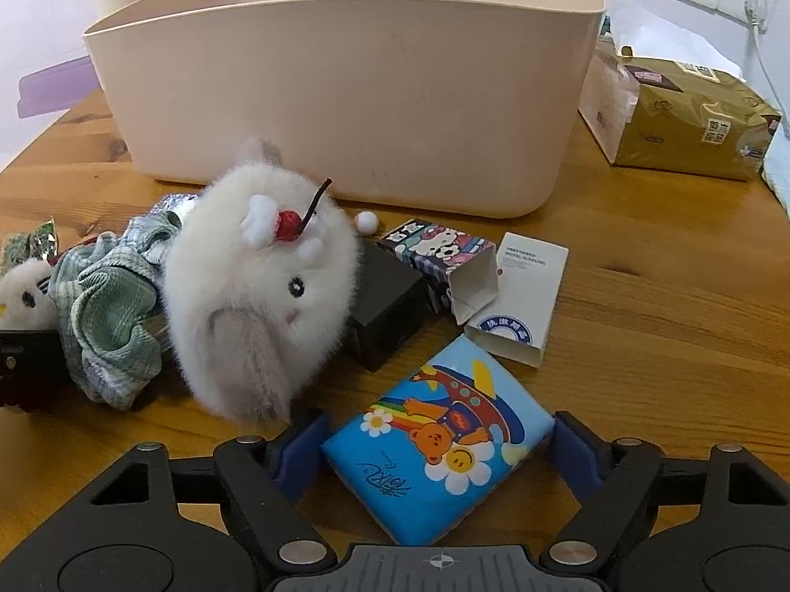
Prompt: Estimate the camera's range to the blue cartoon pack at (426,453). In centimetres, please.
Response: around 11.8 centimetres

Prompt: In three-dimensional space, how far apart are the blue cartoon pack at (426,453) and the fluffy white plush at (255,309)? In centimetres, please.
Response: around 6.6 centimetres

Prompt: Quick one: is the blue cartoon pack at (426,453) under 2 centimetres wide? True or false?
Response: false

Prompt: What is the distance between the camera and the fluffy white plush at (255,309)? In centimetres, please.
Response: around 13.1 centimetres

